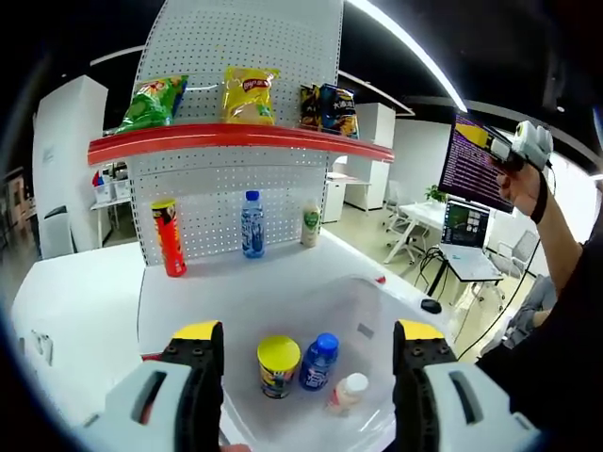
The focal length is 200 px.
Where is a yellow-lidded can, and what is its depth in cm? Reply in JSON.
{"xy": [279, 353], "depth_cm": 27.5}
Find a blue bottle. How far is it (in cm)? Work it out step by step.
Location: (252, 216)
Endpoints: (251, 190), (253, 257)
Size in the image = √((253 - 251)² + (257 - 190)²) = 67 px
Real size ≈ 20.6 cm
Distance = focal length × real size / size in the image = 200 × 20.6 / 67 = 61.5 cm
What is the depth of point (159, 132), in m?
0.20
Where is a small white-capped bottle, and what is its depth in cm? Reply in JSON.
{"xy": [349, 391], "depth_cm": 25.0}
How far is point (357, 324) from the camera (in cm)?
47.9
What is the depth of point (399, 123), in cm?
446.2
